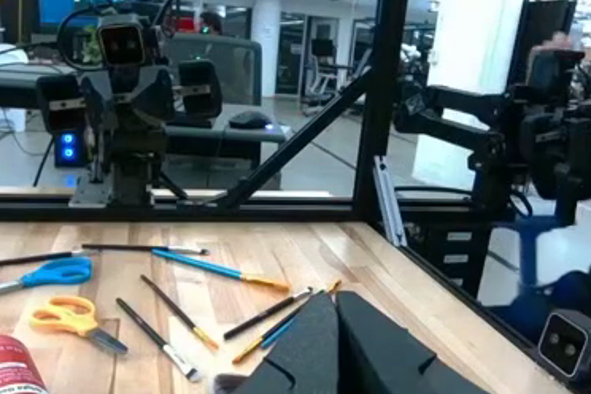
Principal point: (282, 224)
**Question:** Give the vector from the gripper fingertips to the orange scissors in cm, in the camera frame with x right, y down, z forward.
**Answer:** (-20.7, 6.3, 35.2)

